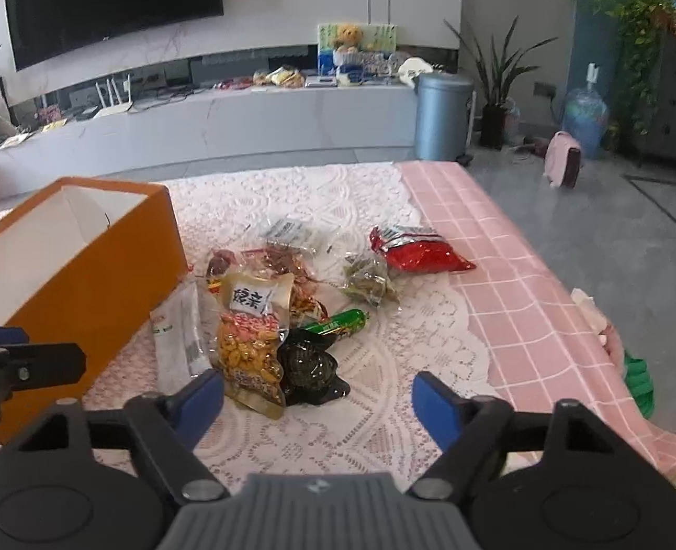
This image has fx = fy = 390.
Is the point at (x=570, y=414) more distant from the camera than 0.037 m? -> yep
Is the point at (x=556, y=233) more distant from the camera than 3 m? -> nope
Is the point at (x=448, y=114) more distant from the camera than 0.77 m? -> yep
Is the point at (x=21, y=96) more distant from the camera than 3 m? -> nope
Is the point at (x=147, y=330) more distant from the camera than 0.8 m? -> nope
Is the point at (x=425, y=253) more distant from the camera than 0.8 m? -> nope
